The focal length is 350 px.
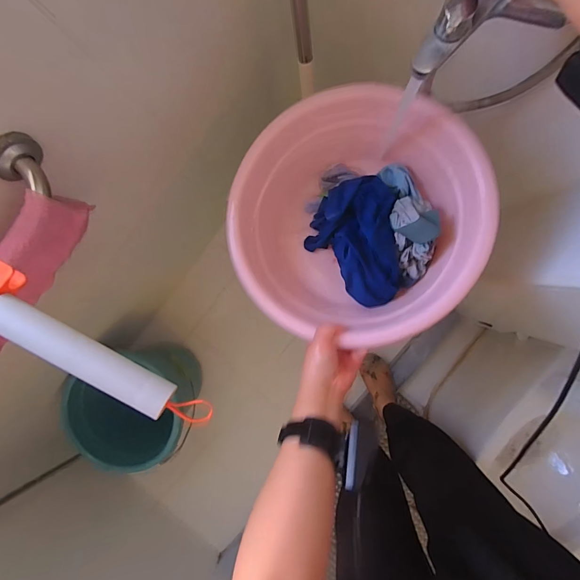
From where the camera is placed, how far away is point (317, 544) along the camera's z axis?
12.50 inches

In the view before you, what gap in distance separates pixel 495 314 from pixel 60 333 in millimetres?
1075

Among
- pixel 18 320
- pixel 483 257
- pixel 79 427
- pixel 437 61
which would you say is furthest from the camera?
pixel 79 427

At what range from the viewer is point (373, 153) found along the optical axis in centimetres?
56.2

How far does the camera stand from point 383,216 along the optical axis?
0.493 m

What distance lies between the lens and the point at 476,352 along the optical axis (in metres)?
1.064

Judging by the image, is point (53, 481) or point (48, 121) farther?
point (53, 481)

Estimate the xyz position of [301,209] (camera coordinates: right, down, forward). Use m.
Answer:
(0.019, -0.135, 0.582)

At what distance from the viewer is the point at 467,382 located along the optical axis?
1084 millimetres

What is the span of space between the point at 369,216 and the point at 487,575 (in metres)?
0.450

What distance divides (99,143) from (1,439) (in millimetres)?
849

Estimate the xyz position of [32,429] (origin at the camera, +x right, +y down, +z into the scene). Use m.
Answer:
(-0.753, 0.407, 1.021)

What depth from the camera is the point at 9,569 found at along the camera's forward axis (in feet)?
2.795

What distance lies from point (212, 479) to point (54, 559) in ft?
1.488

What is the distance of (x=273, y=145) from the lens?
0.509 meters

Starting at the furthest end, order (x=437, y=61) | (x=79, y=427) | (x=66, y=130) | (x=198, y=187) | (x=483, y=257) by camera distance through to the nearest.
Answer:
1. (x=79, y=427)
2. (x=198, y=187)
3. (x=66, y=130)
4. (x=483, y=257)
5. (x=437, y=61)

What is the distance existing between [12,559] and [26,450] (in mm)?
266

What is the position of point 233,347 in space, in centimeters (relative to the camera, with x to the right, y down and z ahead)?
(-20.3, 20.8, 125.6)

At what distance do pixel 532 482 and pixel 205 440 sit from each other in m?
0.977

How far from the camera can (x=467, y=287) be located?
0.429 metres

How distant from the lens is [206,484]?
119.4 cm

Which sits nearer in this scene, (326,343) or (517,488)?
(326,343)

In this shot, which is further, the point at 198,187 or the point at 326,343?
the point at 198,187
